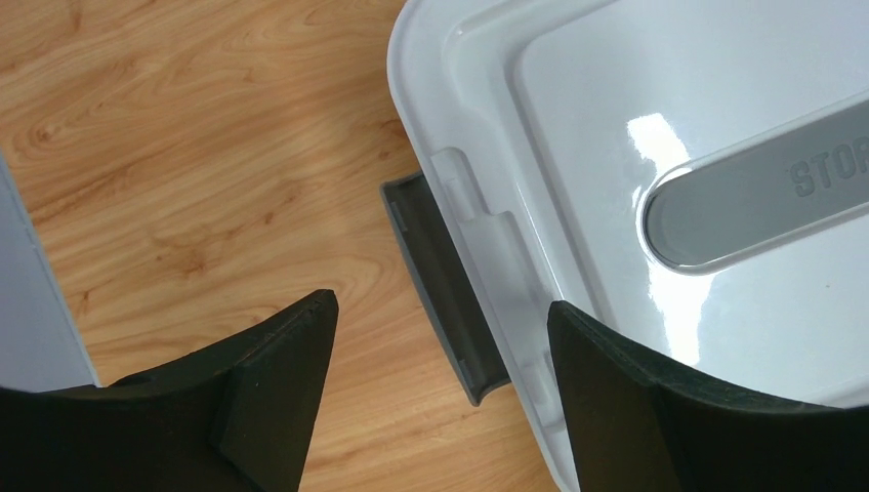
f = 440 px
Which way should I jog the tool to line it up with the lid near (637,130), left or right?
The side of the gripper that the lid near (637,130) is on is the right.

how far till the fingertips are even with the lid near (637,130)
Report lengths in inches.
To be level with the lid near (637,130), the gripper must still advance 1.9 inches.

